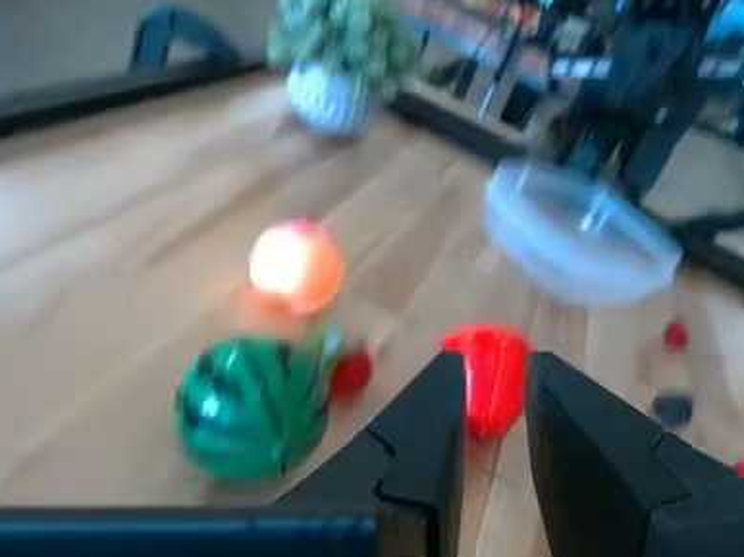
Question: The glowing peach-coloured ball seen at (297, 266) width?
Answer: about 2.1 inches

